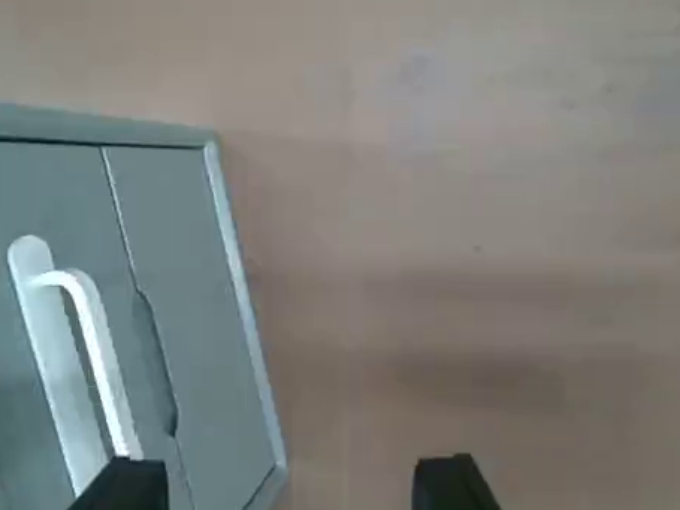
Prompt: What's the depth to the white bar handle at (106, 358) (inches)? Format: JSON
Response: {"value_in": 11.8}

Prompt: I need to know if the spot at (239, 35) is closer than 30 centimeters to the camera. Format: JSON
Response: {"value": false}

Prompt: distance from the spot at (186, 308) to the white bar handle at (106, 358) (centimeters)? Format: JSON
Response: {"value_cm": 15.5}

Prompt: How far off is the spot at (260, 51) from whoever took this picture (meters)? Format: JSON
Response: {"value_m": 0.521}

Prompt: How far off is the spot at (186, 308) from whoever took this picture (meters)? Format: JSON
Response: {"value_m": 0.455}

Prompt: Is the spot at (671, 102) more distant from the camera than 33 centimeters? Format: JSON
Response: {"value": true}

